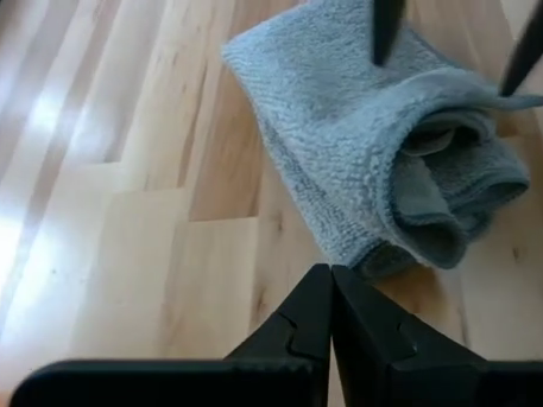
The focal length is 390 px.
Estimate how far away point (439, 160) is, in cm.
14.7
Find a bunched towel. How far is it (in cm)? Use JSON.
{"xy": [453, 95], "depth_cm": 13.1}
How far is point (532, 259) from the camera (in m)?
0.148
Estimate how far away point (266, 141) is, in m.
0.187
